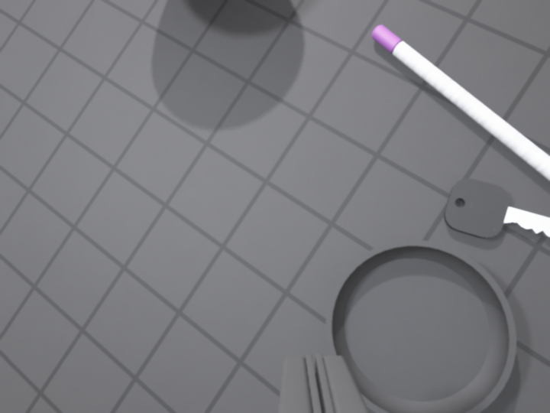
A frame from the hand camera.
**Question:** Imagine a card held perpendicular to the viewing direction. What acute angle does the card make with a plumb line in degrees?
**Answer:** 74°

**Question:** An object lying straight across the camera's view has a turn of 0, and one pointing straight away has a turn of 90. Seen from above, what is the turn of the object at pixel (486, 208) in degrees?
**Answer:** 20°

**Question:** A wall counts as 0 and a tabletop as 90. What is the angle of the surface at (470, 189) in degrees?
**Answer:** 90°

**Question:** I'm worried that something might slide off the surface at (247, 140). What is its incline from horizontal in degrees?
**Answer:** 0°

